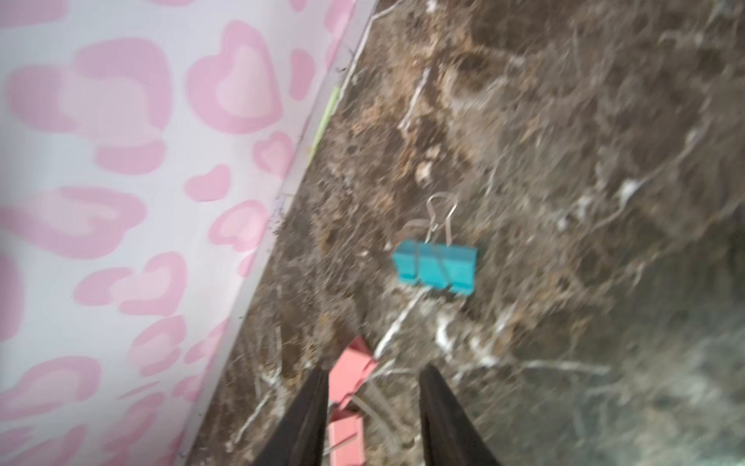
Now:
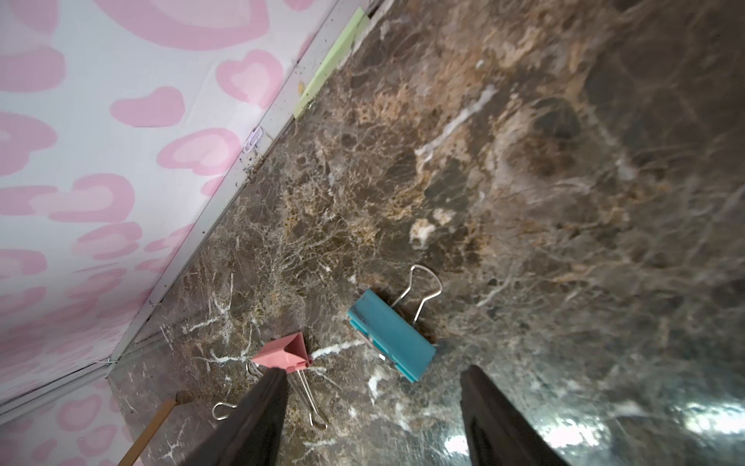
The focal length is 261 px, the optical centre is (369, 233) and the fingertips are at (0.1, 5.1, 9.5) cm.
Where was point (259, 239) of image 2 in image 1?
[298, 272]
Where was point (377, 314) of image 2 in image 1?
[418, 252]
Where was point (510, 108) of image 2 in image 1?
[441, 72]
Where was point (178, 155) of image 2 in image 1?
[223, 230]
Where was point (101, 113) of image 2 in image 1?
[178, 191]
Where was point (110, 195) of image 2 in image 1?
[169, 278]
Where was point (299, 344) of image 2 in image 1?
[360, 345]
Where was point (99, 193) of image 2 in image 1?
[161, 275]
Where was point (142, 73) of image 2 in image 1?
[207, 154]
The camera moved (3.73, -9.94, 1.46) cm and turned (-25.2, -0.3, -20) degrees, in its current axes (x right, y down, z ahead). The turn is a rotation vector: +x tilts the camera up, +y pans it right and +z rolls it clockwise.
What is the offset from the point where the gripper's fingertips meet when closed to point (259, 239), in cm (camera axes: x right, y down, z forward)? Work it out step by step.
Same point in image 1: (298, 272)
Lens distortion: small
Without the rotation = (298, 272) rotated by (25.2, 0.3, 20) degrees = (307, 129)
Shift in y = 129 − 239 = -110 px
Pixels from centre = 129 − 233 = -104 px
Depth = (focal length × move down − pixels from centre × move ahead) ÷ shift = (261 × (-9.94) − (-104) × 1.46) ÷ (-110) = (-2594.34 − (-151.84)) ÷ (-110) = -2442.5 ÷ (-110) = 22.2 cm
Right of the camera = (x − centre x) × depth ÷ focal length = (259 − 369) × 22.2 ÷ 261 = -9.4 cm
Down from the camera = (y − centre y) × depth ÷ focal length = (239 − 233) × 22.2 ÷ 261 = 0.5 cm
Offset = (right, down, depth) − fingertips = (-9.4, 0.5, 22.2) − (0.1, 5.1, 9.5) = (-9.5, -4.6, 12.7) cm
Between the fingers? no
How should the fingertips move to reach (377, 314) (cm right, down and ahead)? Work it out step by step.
Same point in image 1: (418, 252)
Lens distortion: small
Without the rotation = (418, 252) rotated by (25.2, 0.3, 20) degrees = (433, 153)
Shift in y = 153 − 314 = -161 px
Pixels from centre = 153 − 233 = -80 px
Depth = (focal length × move down − pixels from centre × move ahead) ÷ shift = (261 × (-9.94) − (-80) × 1.46) ÷ (-161) = (-2594.34 − (-116.8)) ÷ (-161) = -2477.54 ÷ (-161) = 15.4 cm
Right of the camera ≈ 0.5 cm
Down from the camera ≈ 4.4 cm
Offset = (right, down, depth) − fingertips = (0.5, 4.4, 15.4) − (0.1, 5.1, 9.5) = (0.4, -0.7, 5.9) cm
Between the fingers? no
